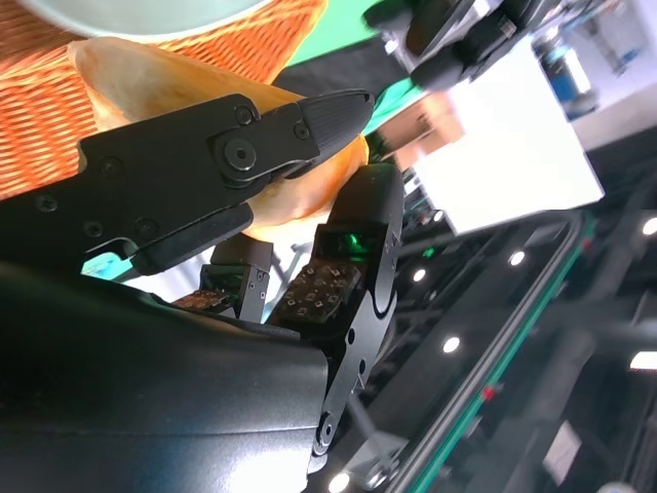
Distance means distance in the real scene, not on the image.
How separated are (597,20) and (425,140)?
8.071 feet

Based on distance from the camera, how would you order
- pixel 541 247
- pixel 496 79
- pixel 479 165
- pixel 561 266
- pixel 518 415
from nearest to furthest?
1. pixel 496 79
2. pixel 479 165
3. pixel 518 415
4. pixel 561 266
5. pixel 541 247

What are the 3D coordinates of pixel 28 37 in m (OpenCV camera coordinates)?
(-0.145, -0.099, 0.189)

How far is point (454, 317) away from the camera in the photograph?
4.62 meters

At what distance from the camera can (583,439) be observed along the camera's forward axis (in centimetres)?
278.9

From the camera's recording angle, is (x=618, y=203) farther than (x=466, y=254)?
No

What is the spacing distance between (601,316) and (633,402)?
87.2 cm

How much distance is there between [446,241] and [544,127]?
3913 mm

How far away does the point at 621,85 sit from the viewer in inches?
149.28

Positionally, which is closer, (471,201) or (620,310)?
(471,201)

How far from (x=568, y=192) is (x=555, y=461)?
1.88 metres

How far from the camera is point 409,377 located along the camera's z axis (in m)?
4.30

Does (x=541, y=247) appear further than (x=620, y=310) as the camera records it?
Yes

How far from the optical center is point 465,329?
4.37m

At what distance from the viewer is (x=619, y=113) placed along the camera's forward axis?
199.27 inches

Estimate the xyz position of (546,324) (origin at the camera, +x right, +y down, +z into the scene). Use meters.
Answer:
(2.031, 0.746, 3.763)

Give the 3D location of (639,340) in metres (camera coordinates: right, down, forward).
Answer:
(2.429, 0.753, 3.130)

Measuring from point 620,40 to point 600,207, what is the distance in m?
1.88

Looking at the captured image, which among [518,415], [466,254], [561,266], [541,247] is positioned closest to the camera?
[518,415]

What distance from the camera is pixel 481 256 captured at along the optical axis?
5305 millimetres

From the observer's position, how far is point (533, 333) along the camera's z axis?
376.0cm

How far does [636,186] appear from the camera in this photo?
4.62 metres

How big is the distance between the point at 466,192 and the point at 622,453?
6.589ft
